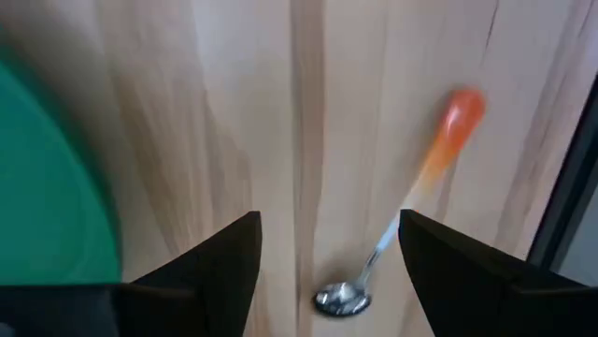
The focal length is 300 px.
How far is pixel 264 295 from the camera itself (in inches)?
8.39

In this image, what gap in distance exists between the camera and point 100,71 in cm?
15.4

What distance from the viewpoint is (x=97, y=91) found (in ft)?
0.52

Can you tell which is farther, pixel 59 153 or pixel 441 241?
pixel 59 153

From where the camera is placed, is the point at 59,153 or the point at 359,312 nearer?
the point at 59,153

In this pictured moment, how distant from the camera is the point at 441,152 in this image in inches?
6.53

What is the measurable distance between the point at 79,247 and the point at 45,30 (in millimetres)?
128

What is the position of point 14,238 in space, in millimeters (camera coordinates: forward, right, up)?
(192, -184, -42)

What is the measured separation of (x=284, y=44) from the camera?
0.15 meters

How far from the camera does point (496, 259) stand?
0.07 m

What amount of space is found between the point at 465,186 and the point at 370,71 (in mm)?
87

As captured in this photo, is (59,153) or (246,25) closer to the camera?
(246,25)

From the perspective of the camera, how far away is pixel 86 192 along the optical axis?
0.547 feet

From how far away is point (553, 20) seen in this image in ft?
0.46

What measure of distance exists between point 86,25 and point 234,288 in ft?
0.49

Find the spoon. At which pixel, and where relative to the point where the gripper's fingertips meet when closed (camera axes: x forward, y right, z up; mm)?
(450, 130), offset (51, 69, 41)

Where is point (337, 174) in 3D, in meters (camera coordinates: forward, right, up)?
(0.174, 0.021, -0.001)

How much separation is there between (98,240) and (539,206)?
263 mm
